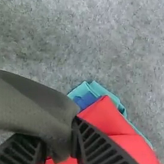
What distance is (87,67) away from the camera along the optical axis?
0.31 metres

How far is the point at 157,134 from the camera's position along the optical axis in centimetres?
35.7

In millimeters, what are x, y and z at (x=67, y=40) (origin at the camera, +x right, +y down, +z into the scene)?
(-15, -45, 294)

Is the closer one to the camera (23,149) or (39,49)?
(23,149)

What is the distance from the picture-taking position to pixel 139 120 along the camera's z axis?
13.50 inches

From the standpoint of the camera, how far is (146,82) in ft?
1.11

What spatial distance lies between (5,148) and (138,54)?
0.25 metres

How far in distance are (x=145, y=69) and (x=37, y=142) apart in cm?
24.4

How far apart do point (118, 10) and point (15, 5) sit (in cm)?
11.7

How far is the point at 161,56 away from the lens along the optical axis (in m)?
0.34

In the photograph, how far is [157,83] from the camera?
1.135 feet

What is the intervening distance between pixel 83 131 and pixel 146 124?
238 mm

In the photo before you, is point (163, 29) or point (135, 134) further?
point (163, 29)

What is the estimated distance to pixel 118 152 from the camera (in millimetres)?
103

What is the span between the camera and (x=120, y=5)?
1.027 feet

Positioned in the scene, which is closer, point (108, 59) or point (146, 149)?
point (146, 149)

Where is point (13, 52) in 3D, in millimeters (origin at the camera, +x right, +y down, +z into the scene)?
(-70, -30, 275)

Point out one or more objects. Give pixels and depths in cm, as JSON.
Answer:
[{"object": "folded red shirt", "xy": [144, 156], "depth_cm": 26.3}]
